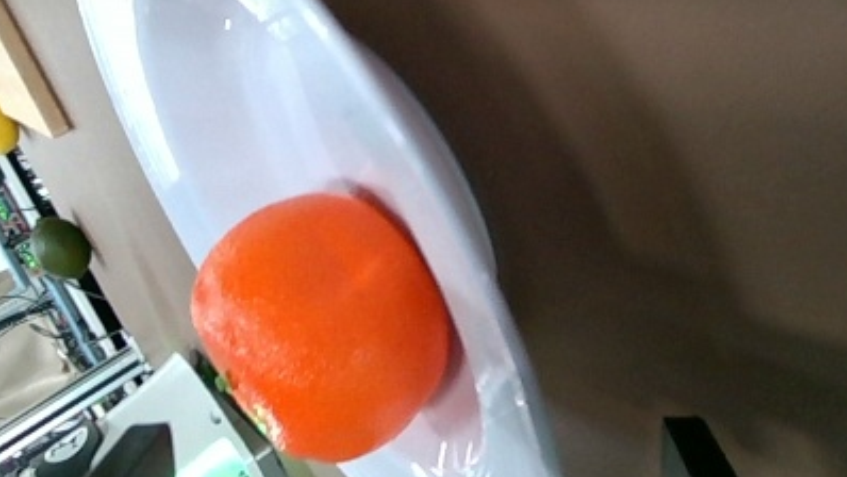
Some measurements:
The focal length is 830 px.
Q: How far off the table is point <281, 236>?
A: 3.6 cm
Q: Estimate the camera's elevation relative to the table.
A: 9.2 cm
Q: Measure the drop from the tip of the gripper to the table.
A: 4.6 cm
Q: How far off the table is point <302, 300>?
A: 4.2 cm
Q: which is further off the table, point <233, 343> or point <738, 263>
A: point <233, 343>
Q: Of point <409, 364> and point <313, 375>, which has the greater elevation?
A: point <313, 375>
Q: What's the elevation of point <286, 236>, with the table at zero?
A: 3.5 cm
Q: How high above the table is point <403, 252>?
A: 1.5 cm
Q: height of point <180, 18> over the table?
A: 2.1 cm
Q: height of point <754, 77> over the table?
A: 0.0 cm
